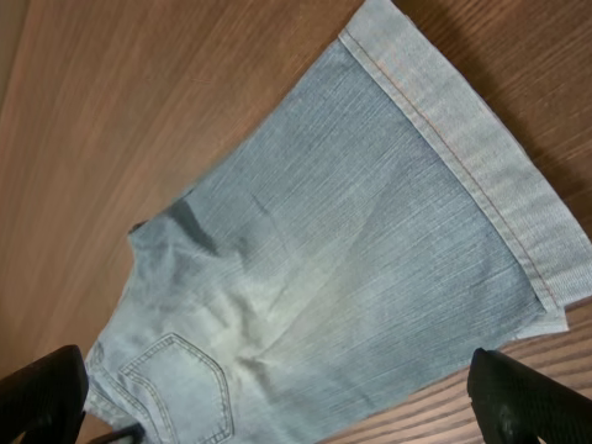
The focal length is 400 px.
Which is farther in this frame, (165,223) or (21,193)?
(21,193)

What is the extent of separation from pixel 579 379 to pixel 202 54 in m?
0.336

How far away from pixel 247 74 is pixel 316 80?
0.062 metres

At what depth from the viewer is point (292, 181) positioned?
0.292 metres

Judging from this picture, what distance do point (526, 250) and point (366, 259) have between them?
95mm

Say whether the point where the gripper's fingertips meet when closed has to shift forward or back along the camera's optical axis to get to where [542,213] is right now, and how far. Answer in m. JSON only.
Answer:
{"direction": "forward", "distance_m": 0.116}

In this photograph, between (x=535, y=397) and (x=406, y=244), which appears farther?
(x=406, y=244)

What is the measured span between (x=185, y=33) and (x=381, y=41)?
0.171m

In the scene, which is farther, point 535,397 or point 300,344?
point 300,344

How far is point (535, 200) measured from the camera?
0.212 m

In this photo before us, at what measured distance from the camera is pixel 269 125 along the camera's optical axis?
0.296 meters

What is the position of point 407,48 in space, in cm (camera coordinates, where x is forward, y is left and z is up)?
(23.4, -6.5, 10.1)

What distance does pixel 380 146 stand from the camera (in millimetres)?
252

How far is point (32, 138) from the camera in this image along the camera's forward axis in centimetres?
49.8

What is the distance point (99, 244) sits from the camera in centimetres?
46.9

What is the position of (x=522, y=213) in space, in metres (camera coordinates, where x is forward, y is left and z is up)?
(0.216, -0.121, 0.004)

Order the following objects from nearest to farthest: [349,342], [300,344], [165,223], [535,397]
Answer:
[535,397], [349,342], [300,344], [165,223]

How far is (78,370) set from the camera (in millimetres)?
90

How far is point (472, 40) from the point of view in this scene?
21.7 cm

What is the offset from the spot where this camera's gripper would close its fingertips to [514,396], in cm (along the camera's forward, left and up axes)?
(-1.6, -4.6, 0.1)

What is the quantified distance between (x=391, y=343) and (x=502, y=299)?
0.262 feet

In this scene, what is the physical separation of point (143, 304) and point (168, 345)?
0.050 m

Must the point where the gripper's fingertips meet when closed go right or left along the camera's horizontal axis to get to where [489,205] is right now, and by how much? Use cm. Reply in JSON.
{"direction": "right", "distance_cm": 10.9}

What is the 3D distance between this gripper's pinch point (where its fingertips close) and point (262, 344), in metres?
0.262

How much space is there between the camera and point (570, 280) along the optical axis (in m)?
0.214

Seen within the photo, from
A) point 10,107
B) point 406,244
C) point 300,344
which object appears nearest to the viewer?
point 406,244

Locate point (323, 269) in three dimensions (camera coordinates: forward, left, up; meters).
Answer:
(0.296, -0.020, -0.035)
